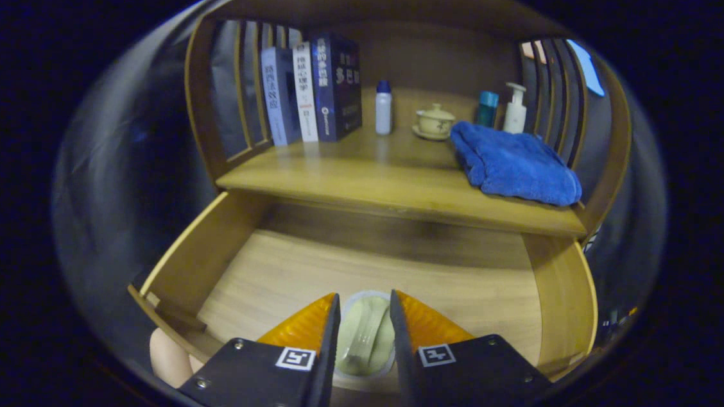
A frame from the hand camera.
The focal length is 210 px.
depth at the point at (276, 78)	30 centimeters
sensor-to-point at (403, 336) distance	8 centimeters
range to the point at (330, 157)	32 centimeters
